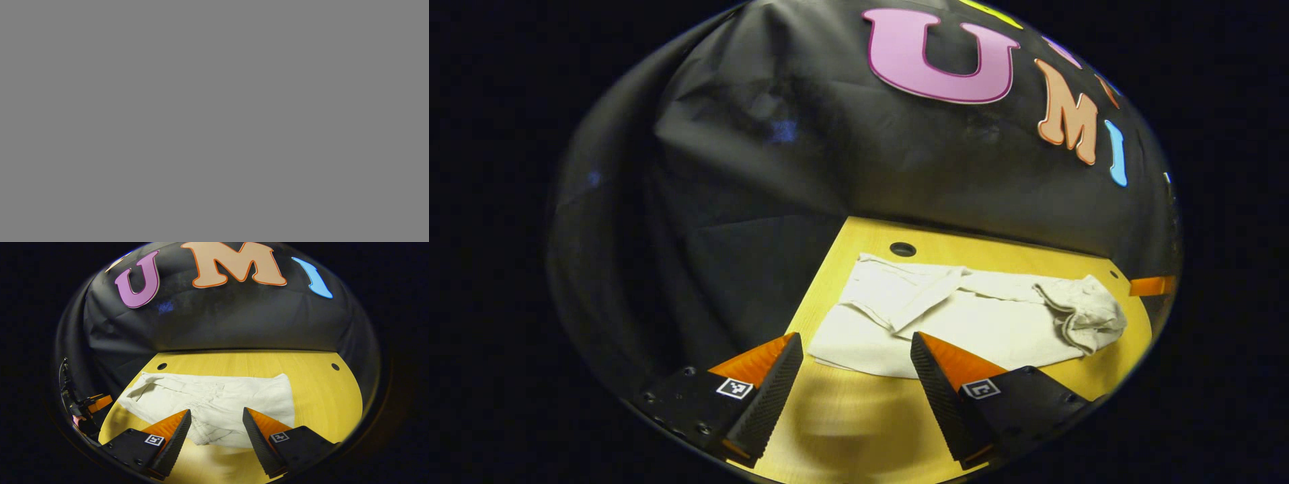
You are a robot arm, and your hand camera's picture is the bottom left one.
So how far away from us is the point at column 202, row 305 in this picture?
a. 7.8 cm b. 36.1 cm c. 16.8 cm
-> b
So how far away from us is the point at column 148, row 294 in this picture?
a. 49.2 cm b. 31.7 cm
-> b
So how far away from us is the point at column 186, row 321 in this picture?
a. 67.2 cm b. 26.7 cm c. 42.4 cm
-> c
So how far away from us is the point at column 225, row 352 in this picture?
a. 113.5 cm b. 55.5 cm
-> b
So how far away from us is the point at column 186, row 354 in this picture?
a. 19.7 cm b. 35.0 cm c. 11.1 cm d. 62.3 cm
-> d
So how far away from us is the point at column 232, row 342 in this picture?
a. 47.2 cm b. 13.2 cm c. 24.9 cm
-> a
